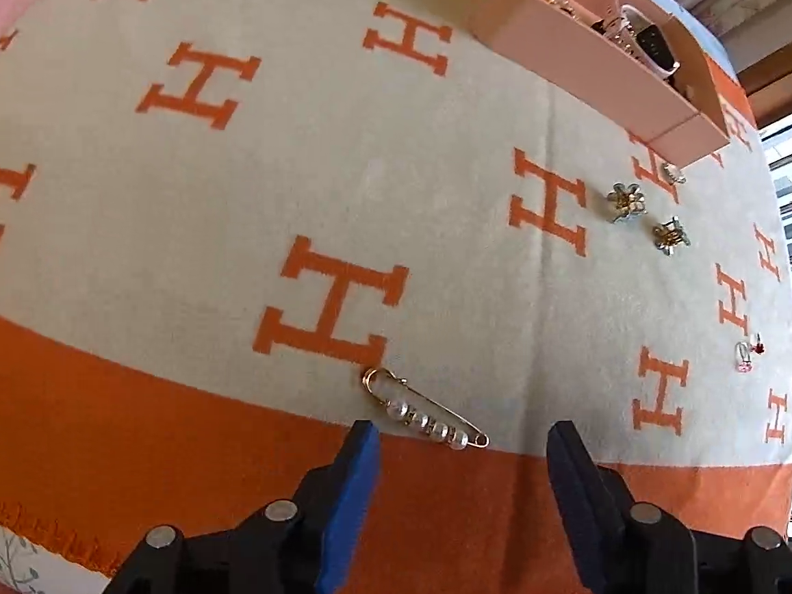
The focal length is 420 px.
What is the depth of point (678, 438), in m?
0.212
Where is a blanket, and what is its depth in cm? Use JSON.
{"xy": [201, 219], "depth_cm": 13.0}
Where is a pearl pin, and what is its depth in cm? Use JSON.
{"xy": [425, 410], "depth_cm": 15.4}
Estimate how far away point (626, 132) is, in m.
0.241
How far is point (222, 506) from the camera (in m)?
0.118
